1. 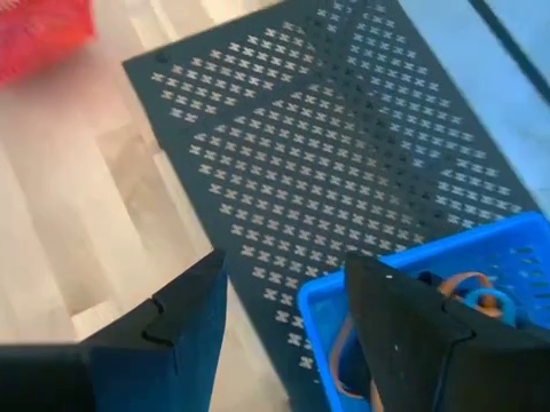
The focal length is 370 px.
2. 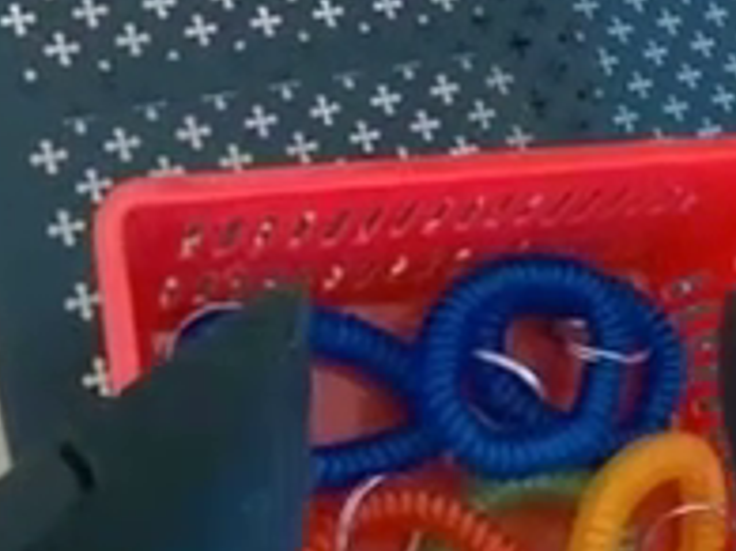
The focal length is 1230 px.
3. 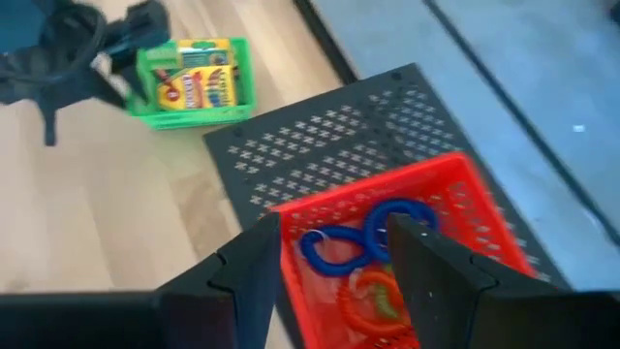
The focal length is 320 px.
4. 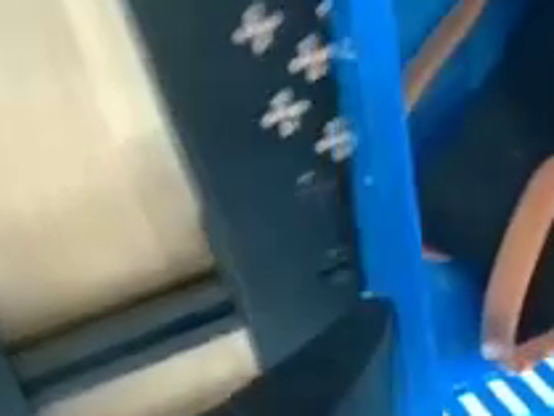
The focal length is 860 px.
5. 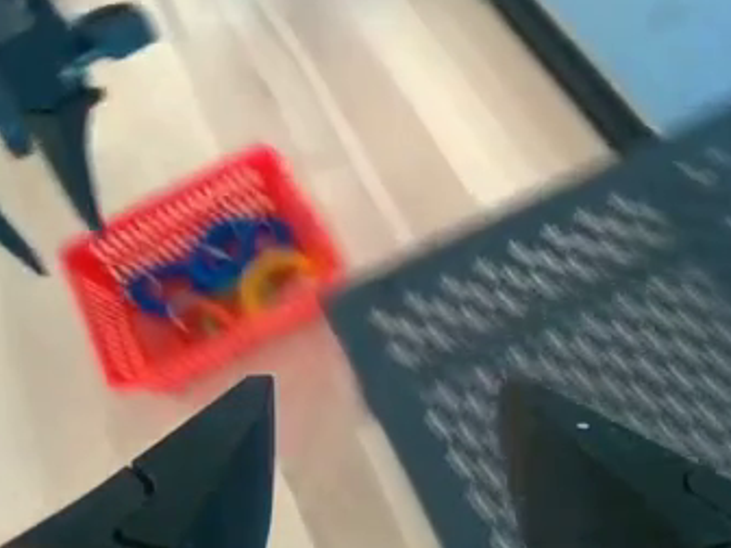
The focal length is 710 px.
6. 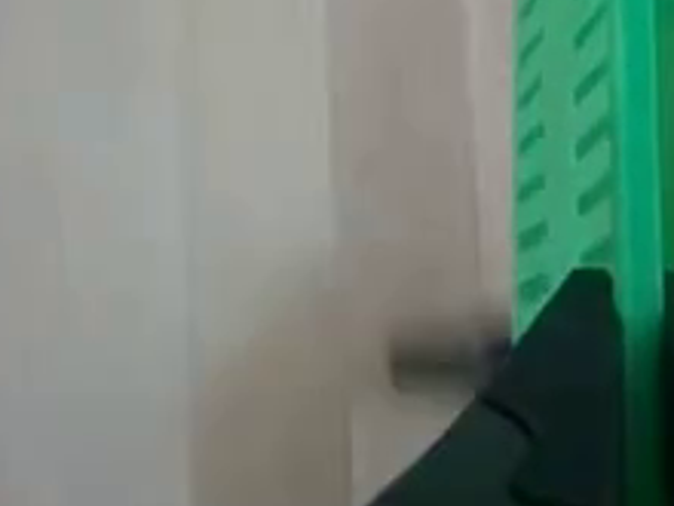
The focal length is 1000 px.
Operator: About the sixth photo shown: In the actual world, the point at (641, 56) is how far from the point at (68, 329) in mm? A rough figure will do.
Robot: Between the point at (641, 56) and the point at (68, 329), the distance is 255 millimeters.
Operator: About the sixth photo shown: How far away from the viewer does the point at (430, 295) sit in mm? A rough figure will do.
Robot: The point at (430, 295) is at a depth of 340 millimeters.
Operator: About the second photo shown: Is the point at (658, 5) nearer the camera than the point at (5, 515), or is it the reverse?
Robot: Of the two, the point at (658, 5) and the point at (5, 515), the one nearest the camera is the point at (5, 515).
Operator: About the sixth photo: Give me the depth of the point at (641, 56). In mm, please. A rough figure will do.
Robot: By my estimate, the point at (641, 56) is 104 millimeters from the camera.
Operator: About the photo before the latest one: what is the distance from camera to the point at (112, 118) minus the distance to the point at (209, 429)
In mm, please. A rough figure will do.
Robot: Along the optical axis, the point at (112, 118) is offset behind the point at (209, 429) by 474 millimeters.
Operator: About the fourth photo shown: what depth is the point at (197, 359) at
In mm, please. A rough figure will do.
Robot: Relative to the camera, the point at (197, 359) sits at a depth of 316 millimeters.
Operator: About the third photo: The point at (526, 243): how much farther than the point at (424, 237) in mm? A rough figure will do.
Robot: Along the depth axis, the point at (526, 243) lies beyond the point at (424, 237) by 185 millimeters.
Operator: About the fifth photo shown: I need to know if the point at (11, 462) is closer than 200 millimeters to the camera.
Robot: No
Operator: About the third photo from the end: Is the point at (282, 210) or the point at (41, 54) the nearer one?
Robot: The nearer to the camera, of the point at (282, 210) and the point at (41, 54), is the point at (282, 210).
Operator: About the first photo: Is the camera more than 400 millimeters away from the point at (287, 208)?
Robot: No
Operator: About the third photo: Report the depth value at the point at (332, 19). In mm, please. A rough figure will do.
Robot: Relative to the camera, the point at (332, 19) sits at a depth of 1674 millimeters.
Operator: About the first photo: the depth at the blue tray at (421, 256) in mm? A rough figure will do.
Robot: The blue tray at (421, 256) appears at a camera distance of 218 millimeters.
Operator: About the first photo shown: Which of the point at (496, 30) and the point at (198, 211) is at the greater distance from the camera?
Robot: Of the point at (496, 30) and the point at (198, 211), the more remote from the camera is the point at (496, 30).
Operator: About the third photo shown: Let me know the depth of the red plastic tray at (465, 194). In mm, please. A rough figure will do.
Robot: The red plastic tray at (465, 194) appears at a camera distance of 235 millimeters.
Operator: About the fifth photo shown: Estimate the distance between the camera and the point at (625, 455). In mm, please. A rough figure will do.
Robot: By my estimate, the point at (625, 455) is 79 millimeters from the camera.
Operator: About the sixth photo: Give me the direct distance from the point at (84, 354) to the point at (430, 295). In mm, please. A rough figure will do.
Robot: The point at (84, 354) and the point at (430, 295) are 108 millimeters apart.
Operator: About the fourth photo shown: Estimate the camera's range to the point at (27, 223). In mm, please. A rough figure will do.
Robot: The estimated depth of the point at (27, 223) from the camera is 308 millimeters.
